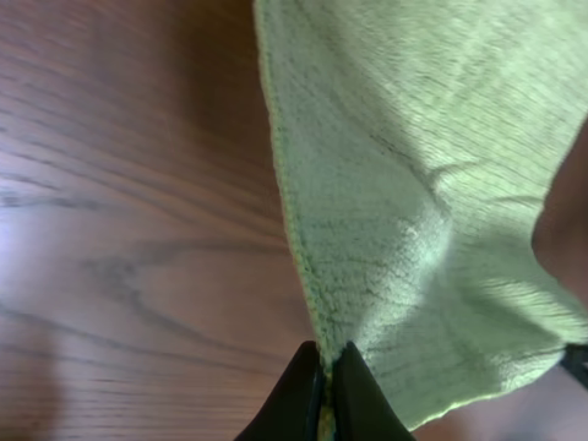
From the camera, how far is point (128, 161) in inches? Use a full sentence.
Answer:
The camera depth at point (128, 161) is 7.5 inches.
What's the spatial distance between point (69, 270) and point (202, 312) in inches? Use a full sentence.
Answer:
Between point (69, 270) and point (202, 312), the distance is 2.9 inches.
If I'm looking through this camera, how far away is point (69, 270) in inches? Use a full sentence.
Answer:
From the viewpoint of this photo, point (69, 270) is 7.8 inches away.
Compute the depth of point (16, 279) in camera coordinates. Use inches. Use a full sentence.
Answer:
Measured from the camera, point (16, 279) is 7.5 inches away.
Along the viewing direction, how far away is point (240, 50) in inches? Use a full sentence.
Answer:
From the viewpoint of this photo, point (240, 50) is 7.6 inches away.
what depth is point (61, 419) at
Use inches. Use a full sentence.
Answer:
Point (61, 419) lies at roughly 8.9 inches from the camera.
Checking: how far is point (434, 54) from my camera right now in inches? Use a full sentence.
Answer:
Point (434, 54) is at a depth of 8.9 inches.
